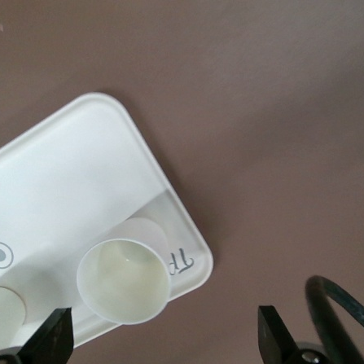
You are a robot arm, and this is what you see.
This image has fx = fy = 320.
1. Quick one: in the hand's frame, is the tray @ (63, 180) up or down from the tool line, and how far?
5.8 centimetres up
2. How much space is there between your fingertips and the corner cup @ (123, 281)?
roughly 16.9 centimetres
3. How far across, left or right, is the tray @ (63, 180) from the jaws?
11.0 centimetres to the left
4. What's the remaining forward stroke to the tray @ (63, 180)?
roughly 15.9 centimetres
